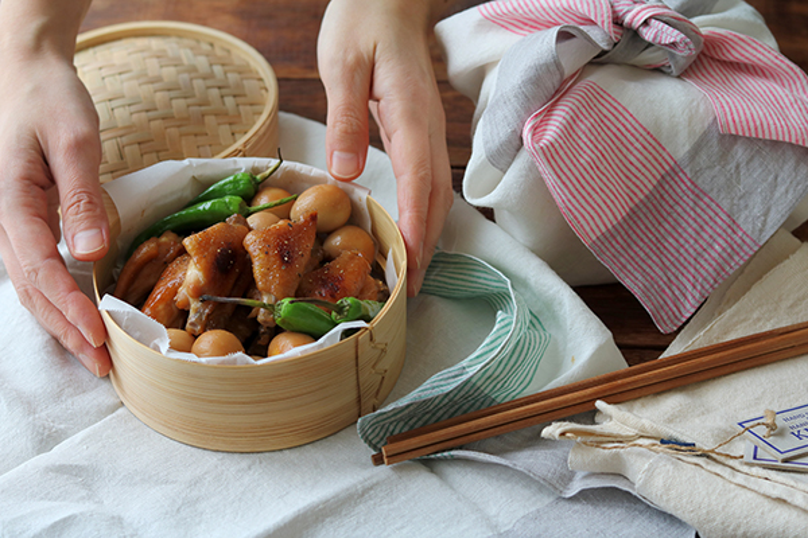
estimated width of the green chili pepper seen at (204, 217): 1.5 cm
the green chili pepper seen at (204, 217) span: 10.0 cm
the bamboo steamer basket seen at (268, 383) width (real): 16.0 cm
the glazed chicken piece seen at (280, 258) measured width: 3.6 cm
